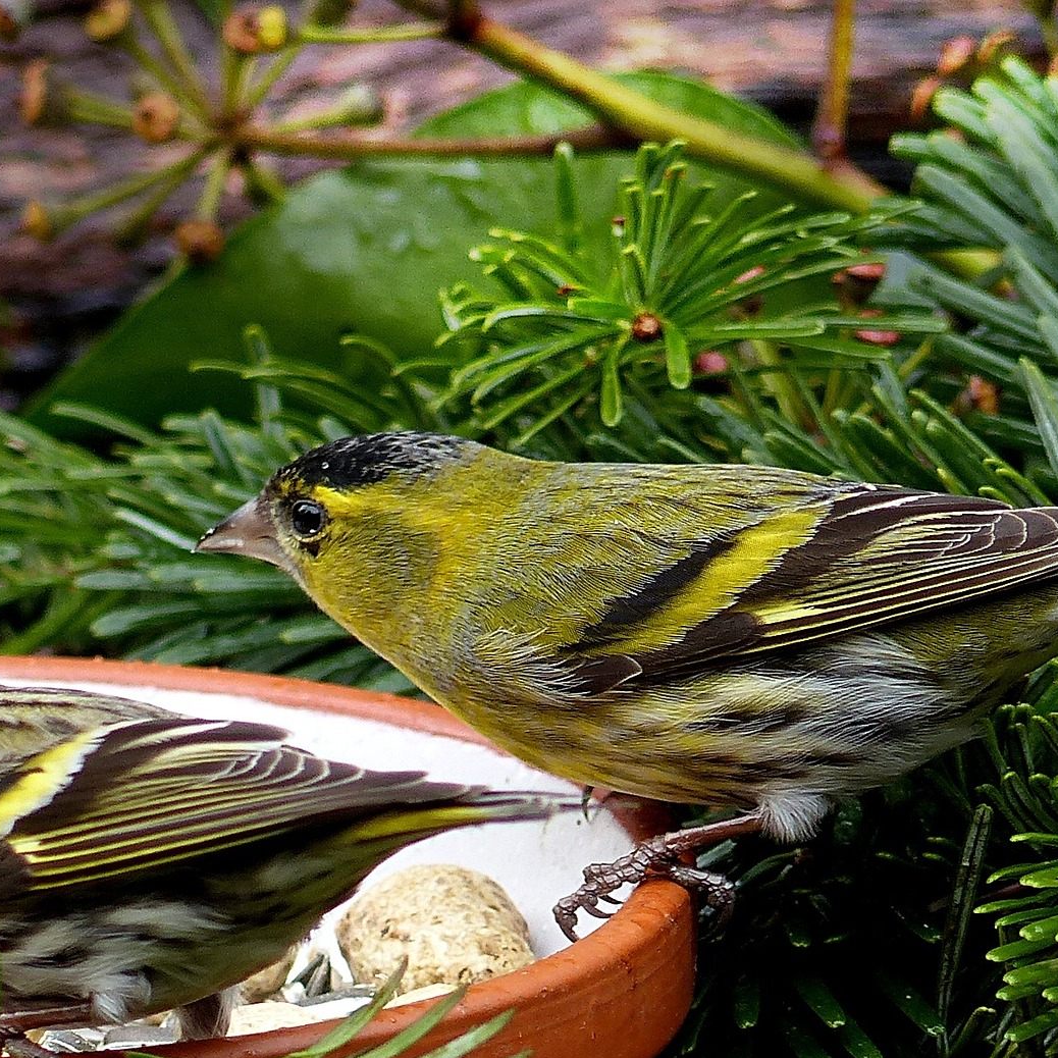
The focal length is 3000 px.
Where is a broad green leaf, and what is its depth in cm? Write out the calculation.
Pixel: (363, 256)
Edges: (30, 413), (749, 105)
Span in the image = √((749 - 30)² + (413 - 105)²) = 782 px
Physical span ≈ 10.5 cm
Depth = focal length × physical span / span in the image = 3000 × 10.5 / 782 = 40.3 cm
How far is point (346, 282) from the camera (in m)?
0.400
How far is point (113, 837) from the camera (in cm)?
26.7
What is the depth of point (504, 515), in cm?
35.3
